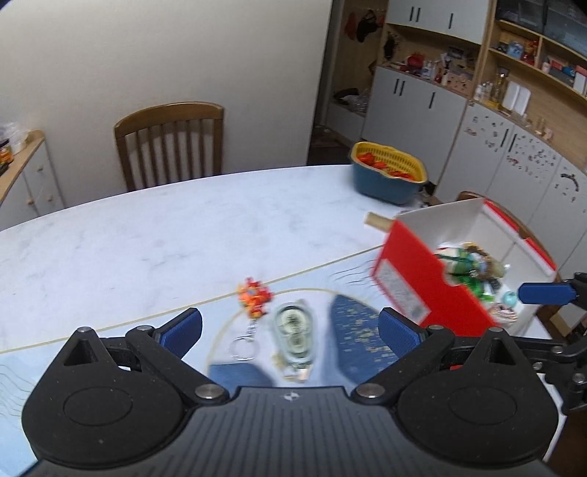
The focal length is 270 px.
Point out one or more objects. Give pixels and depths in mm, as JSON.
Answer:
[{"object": "keychain", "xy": [291, 332], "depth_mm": 305}, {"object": "bench", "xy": [146, 235], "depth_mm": 409}]

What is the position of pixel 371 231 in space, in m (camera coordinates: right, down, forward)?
(0.147, -0.025, 0.490)

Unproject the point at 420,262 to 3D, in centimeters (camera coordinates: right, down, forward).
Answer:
(15.8, 2.2, 30.7)

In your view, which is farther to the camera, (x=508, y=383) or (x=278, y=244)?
(x=278, y=244)

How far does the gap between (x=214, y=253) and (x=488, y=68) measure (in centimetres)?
231.6

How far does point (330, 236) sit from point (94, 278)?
388mm

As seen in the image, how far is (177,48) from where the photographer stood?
813 mm

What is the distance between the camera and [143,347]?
0.080 metres

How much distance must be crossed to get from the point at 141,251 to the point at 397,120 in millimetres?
2459

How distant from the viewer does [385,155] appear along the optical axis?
63.4 cm

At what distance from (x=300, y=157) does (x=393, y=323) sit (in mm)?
1474

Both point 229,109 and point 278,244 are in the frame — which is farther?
point 229,109

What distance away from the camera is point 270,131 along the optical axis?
1294mm

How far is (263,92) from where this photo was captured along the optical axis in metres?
1.134

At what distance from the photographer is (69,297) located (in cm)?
29.5

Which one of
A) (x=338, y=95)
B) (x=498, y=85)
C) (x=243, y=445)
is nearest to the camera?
(x=243, y=445)

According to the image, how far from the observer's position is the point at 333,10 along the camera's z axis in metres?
2.209

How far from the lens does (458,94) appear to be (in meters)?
1.589
